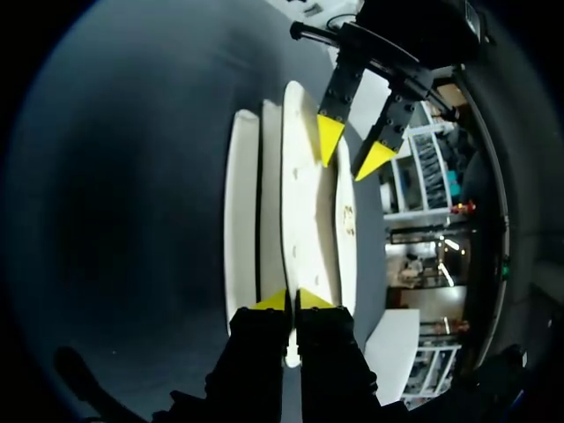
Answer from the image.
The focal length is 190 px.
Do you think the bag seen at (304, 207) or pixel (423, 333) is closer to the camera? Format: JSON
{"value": "bag seen at (304, 207)"}
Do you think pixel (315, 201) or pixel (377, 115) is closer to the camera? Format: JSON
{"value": "pixel (315, 201)"}
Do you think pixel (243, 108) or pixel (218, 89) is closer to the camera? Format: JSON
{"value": "pixel (218, 89)"}
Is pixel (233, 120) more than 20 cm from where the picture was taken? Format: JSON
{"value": false}
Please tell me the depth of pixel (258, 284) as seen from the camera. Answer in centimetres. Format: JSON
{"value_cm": 13.8}
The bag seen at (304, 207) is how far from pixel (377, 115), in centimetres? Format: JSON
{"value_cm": 42.6}
